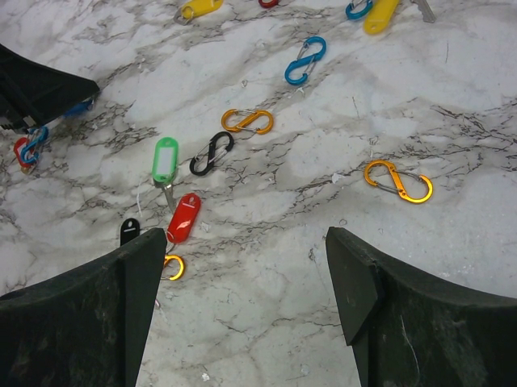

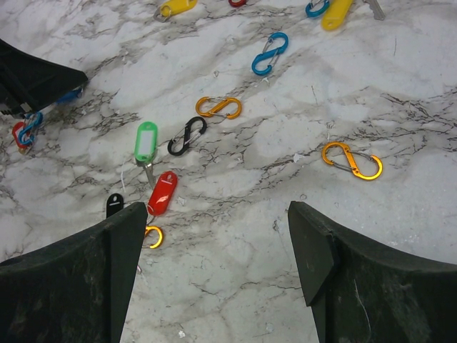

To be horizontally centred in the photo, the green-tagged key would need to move right.
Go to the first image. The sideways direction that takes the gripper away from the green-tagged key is right.
